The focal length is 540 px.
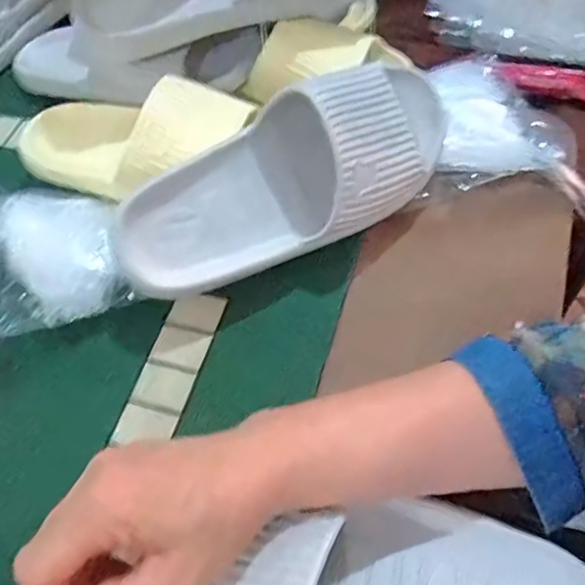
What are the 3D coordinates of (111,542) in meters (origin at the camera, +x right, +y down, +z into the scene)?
(-0.074, 0.102, 0.221)

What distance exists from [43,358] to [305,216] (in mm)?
211

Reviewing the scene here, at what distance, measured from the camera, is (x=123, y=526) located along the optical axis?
22.1 centimetres

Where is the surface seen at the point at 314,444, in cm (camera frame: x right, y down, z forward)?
(1.1, 7.3, 25.8)

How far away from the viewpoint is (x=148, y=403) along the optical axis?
0.364m

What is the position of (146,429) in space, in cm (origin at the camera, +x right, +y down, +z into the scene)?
(-9.6, 9.0, 35.3)

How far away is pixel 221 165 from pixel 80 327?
154 millimetres

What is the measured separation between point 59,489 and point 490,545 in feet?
0.892

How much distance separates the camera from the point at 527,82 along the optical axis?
1.642 feet

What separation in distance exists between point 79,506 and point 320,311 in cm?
22.2

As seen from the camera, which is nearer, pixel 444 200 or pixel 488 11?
pixel 444 200

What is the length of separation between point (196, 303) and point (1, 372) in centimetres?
14.2

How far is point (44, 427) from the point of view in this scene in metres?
0.372

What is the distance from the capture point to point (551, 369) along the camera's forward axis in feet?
0.925

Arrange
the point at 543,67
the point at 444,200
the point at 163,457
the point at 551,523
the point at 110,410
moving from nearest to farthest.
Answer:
the point at 163,457, the point at 551,523, the point at 110,410, the point at 444,200, the point at 543,67

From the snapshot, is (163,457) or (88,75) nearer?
(163,457)

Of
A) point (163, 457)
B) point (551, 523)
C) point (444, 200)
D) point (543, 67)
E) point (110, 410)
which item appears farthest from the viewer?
point (543, 67)

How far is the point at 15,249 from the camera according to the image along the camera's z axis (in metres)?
0.407

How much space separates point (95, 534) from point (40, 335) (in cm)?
20.1

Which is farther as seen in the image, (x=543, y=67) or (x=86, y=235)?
(x=543, y=67)

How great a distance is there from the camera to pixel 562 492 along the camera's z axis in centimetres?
27.9

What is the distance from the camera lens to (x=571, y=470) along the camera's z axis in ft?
0.908

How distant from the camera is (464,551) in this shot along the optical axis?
0.952ft
